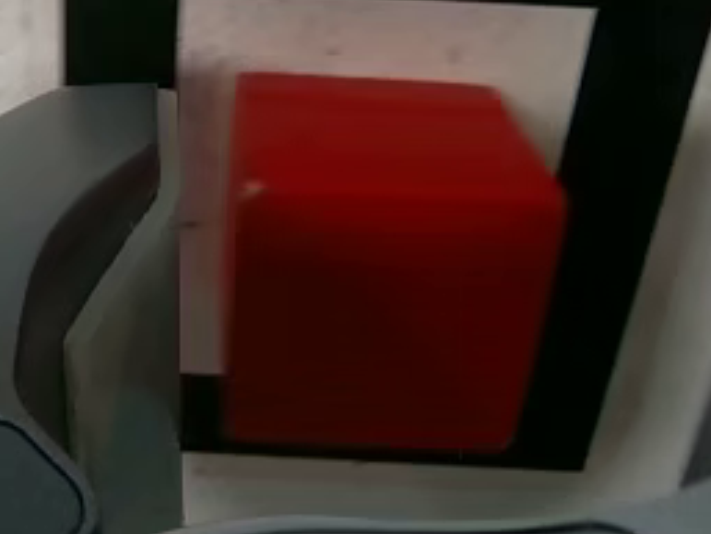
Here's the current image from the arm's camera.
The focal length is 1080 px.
**From this vantage point, how far off is the point at (637, 314)?
A: 9.6 centimetres
B: 19.5 centimetres**
B

**How far is the point at (291, 385) from me, looking through this camera?
A: 14.4 centimetres
B: 4.1 centimetres
C: 7.6 centimetres
D: 27.0 centimetres**
A

**How far off is the point at (311, 294) from whoever took this picture?
A: 50.8 centimetres
B: 21.3 centimetres
C: 32.9 centimetres
D: 13.8 centimetres**
D

**Quick one: the point at (247, 350) or the point at (479, 84), which is farther out from the camera?
A: the point at (247, 350)
B: the point at (479, 84)**
B

**Tell me how far into the scene the point at (410, 388) sits, measured from the camera.
A: 43.2 centimetres
B: 14.6 centimetres
C: 25.1 centimetres**
B

**How far does the point at (280, 20) lie from the point of view of this shot?
A: 33.0 centimetres
B: 16.0 centimetres**
B

**Estimate, in the real 3D scene, the distance from the point at (311, 294) to the point at (247, 350).**
1.1 centimetres.

